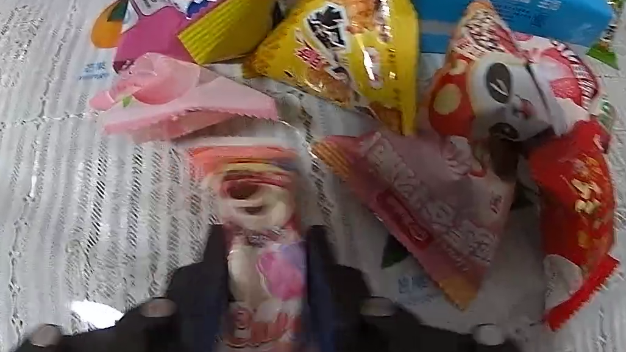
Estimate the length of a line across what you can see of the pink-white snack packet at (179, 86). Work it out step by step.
Real size: about 2.6 cm
Edge pixels: (174, 59), (188, 133)
Size in pixels = sqrt((188 - 174)^2 + (133 - 59)^2) = 75 px
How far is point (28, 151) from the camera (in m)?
0.15
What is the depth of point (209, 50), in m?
0.13
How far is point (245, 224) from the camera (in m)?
0.11
